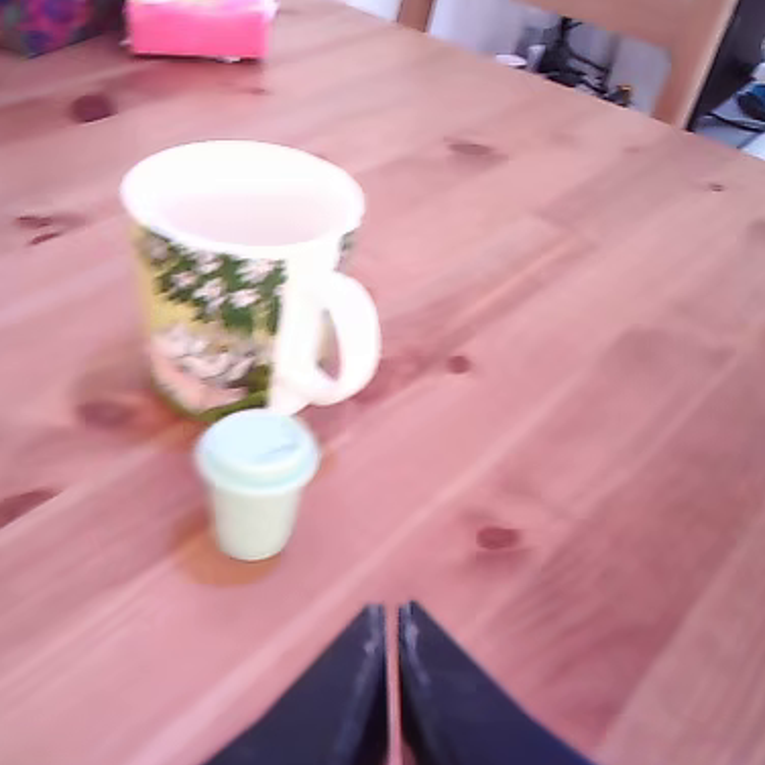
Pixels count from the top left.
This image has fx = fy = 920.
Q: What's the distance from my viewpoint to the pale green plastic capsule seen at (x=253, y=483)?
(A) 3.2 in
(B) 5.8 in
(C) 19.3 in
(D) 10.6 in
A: (D)
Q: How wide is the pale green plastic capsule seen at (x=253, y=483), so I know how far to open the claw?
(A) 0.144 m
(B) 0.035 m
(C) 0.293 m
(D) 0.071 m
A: (B)
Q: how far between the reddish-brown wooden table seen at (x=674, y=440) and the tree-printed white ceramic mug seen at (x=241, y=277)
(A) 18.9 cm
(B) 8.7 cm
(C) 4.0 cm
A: (A)
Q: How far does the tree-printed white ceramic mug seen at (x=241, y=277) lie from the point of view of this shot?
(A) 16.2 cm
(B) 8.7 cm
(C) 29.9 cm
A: (C)
